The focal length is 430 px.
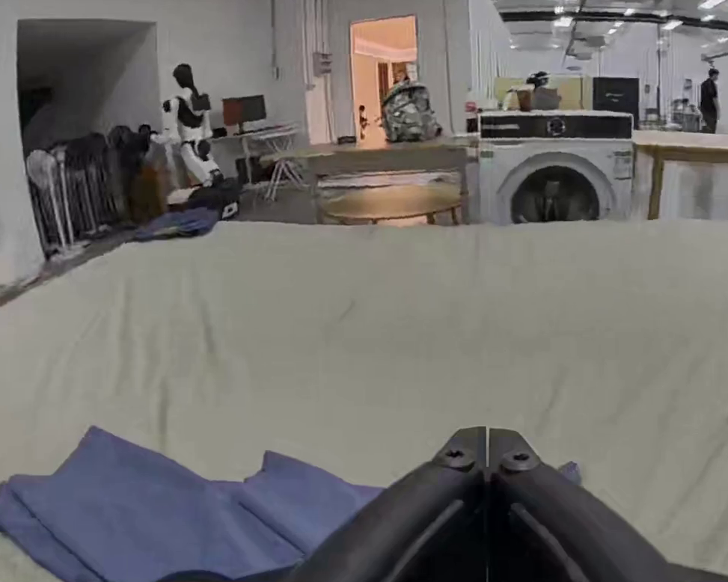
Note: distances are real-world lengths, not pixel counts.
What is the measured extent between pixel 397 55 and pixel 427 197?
17.906 feet

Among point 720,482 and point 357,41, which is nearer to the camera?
point 720,482

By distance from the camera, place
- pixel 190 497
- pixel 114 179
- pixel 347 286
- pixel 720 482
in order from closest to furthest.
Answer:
pixel 720 482
pixel 190 497
pixel 347 286
pixel 114 179

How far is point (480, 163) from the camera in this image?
4.963ft

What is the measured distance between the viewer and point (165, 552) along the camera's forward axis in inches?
12.88

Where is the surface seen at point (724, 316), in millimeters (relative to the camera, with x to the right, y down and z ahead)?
(529, 53, 475)

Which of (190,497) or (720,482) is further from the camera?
(190,497)

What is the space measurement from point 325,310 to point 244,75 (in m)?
6.234

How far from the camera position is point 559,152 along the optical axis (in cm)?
136.8

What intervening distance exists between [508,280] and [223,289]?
57.0cm

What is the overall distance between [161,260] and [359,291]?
2.018ft

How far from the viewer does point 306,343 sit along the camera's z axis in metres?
0.640

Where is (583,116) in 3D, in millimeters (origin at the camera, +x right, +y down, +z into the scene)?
(767, -630, 1288)

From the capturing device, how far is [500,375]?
49.5 cm

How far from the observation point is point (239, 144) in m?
5.813

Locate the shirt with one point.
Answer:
[141,509]

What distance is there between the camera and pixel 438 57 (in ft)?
18.821

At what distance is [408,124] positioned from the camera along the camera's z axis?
69.60 inches
